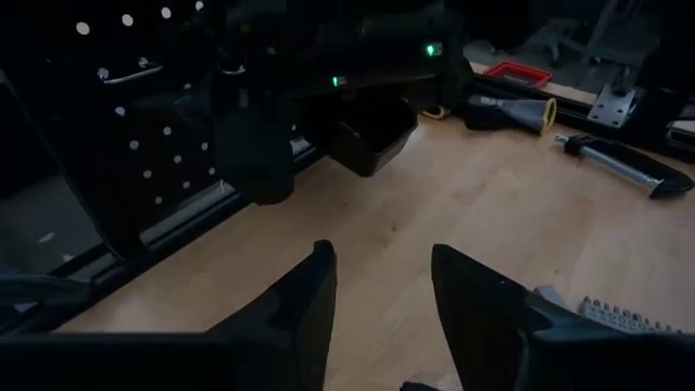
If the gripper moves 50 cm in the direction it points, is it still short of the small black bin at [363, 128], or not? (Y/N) N
